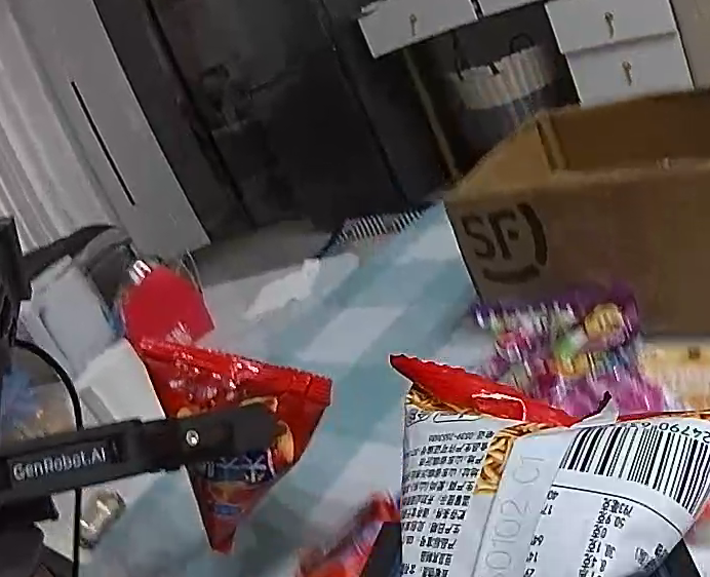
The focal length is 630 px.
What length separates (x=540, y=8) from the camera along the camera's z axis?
176.4 centimetres

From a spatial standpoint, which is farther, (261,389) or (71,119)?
(71,119)

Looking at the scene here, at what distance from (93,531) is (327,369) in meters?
0.228

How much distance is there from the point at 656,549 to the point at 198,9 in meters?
2.831

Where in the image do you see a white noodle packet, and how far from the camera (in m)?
(550, 570), 0.076 m

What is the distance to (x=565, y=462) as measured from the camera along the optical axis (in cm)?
8.5

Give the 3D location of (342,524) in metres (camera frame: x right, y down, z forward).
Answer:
(-0.010, 0.123, 0.318)

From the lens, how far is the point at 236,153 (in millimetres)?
2850

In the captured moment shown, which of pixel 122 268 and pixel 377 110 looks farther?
pixel 377 110

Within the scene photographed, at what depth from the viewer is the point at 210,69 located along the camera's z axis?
2638mm

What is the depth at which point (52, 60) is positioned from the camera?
127.96 inches

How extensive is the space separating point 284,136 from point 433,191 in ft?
2.215

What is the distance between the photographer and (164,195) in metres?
3.338

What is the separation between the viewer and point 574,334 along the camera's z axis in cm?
26.0

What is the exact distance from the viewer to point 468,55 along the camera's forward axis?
82.15 inches

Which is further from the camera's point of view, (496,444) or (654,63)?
(654,63)

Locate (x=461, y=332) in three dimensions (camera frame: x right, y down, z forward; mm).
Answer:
(75, 31, 438)

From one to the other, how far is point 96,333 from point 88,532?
2.275 feet
